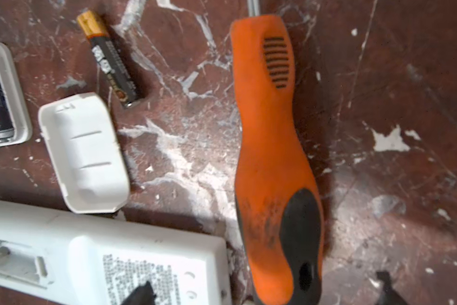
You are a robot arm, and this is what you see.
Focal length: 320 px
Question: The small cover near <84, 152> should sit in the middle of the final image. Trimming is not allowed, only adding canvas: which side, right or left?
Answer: Left.

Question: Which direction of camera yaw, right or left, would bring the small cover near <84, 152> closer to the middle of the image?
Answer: Left.

